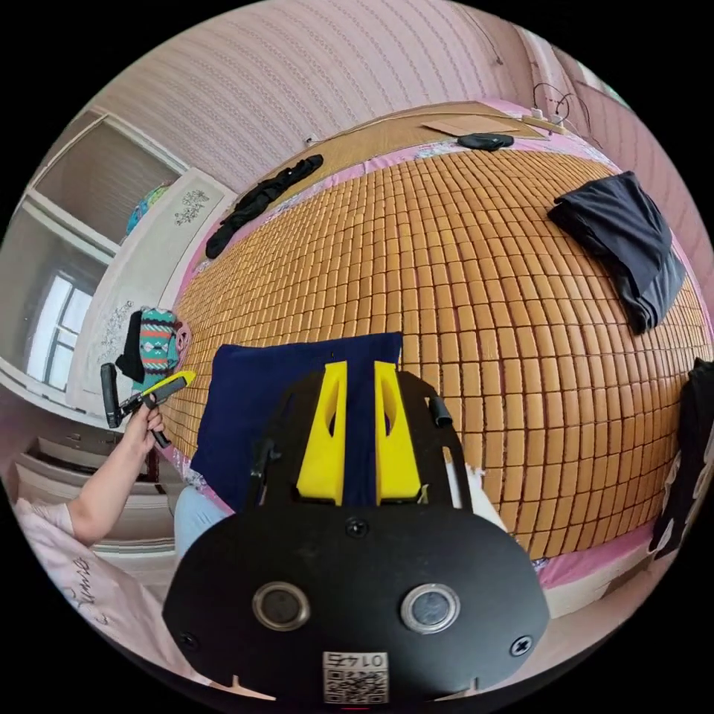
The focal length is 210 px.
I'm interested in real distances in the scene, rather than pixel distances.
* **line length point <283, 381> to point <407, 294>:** 9.3 inches
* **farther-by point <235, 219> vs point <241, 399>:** 14.4 inches
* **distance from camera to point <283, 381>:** 13.0 inches
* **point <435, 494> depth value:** 2.2 inches
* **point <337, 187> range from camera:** 19.0 inches
